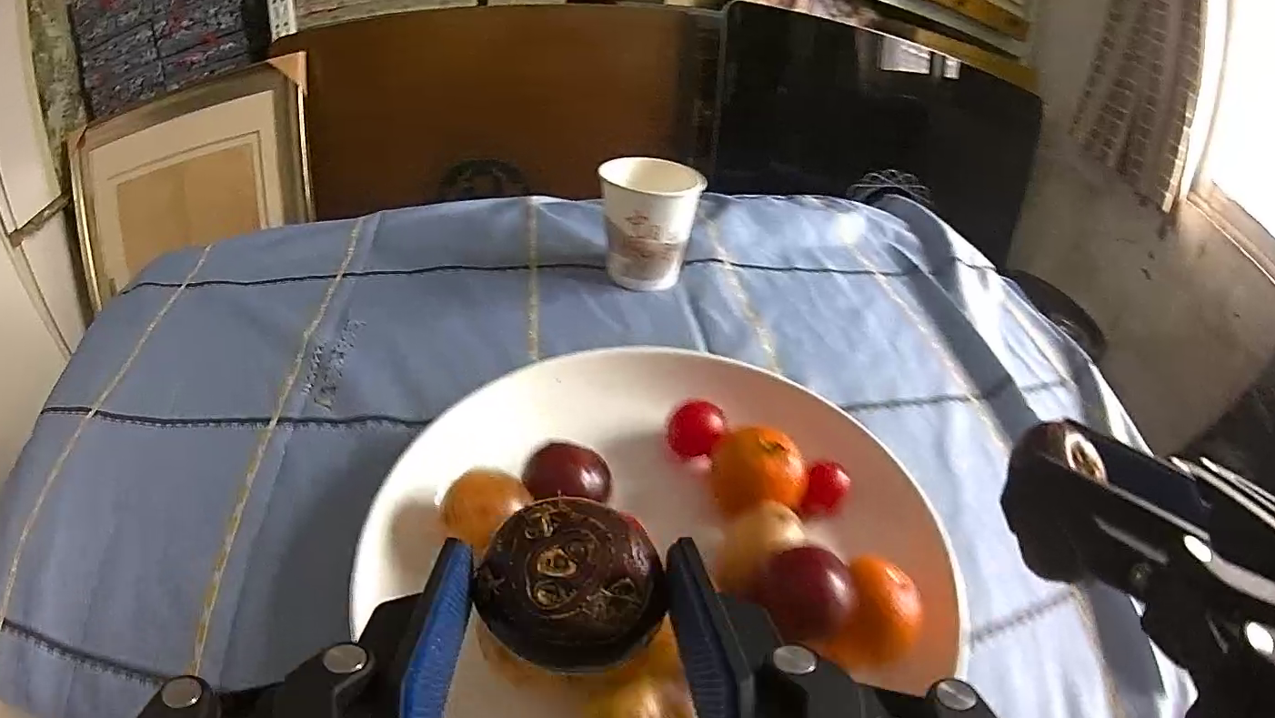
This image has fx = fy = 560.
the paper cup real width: 6.1cm
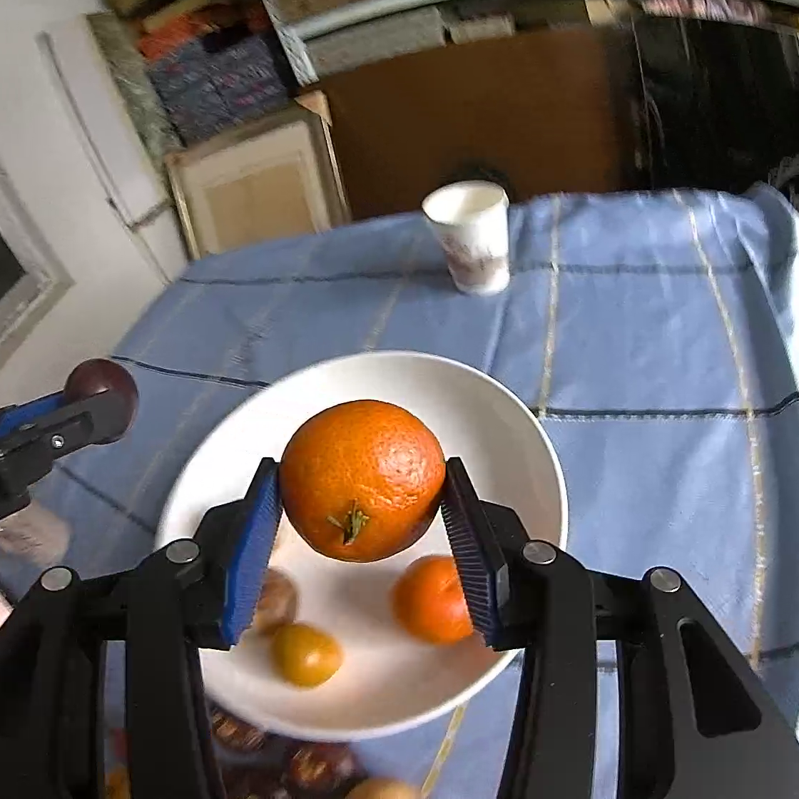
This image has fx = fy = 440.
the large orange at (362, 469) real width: 4.2cm
